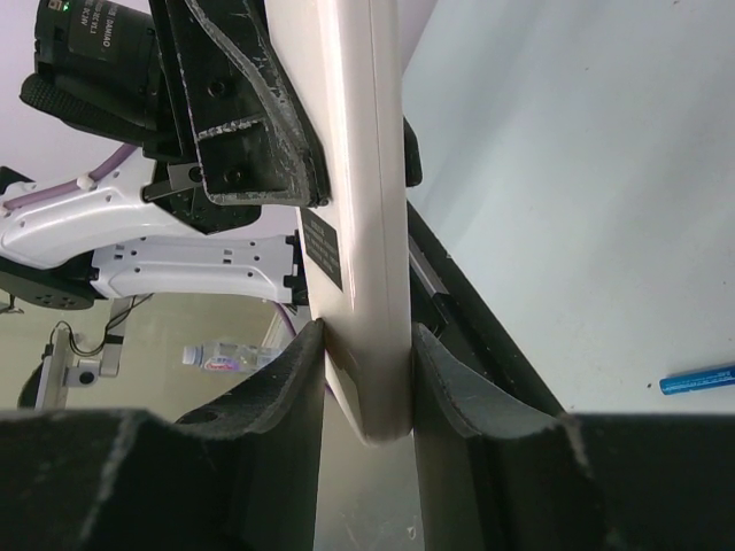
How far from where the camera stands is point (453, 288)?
0.492 metres

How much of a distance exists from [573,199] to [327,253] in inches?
12.08

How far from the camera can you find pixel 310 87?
10.1cm

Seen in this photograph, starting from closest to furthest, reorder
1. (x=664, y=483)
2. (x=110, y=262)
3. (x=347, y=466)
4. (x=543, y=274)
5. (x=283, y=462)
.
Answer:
(x=664, y=483)
(x=283, y=462)
(x=543, y=274)
(x=110, y=262)
(x=347, y=466)

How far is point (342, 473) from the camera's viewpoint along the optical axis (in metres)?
0.619

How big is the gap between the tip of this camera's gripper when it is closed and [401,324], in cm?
3.8

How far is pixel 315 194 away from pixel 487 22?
19.72 inches

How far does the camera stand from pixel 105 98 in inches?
8.49

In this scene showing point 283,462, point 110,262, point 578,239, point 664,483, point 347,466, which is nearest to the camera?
point 664,483

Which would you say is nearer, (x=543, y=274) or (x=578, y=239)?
(x=578, y=239)

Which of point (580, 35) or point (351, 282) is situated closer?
point (351, 282)

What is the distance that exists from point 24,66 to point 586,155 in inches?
25.95

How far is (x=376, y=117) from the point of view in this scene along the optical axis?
0.094 metres

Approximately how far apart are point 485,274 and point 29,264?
16.14 inches

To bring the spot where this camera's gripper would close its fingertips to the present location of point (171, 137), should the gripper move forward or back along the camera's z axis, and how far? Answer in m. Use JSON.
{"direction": "forward", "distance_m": 0.095}

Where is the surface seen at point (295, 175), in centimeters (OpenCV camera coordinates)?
(-1.9, -2.6, 11.2)

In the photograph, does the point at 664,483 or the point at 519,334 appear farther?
the point at 519,334

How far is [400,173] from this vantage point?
10.0 cm

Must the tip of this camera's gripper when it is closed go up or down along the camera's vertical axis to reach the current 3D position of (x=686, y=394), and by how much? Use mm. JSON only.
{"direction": "down", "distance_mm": 53}

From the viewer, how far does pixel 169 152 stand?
0.254m

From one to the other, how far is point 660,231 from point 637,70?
0.129m

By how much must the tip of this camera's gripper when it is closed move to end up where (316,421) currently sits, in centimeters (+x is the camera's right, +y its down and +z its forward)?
(-1.1, 1.5, -4.9)

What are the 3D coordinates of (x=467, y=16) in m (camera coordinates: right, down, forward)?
(0.116, -0.318, 0.538)

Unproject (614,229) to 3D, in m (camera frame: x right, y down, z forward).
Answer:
(0.179, -0.037, 0.329)

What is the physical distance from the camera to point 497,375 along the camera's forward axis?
0.407m

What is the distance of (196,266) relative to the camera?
45.0 cm

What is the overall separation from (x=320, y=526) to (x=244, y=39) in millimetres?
677
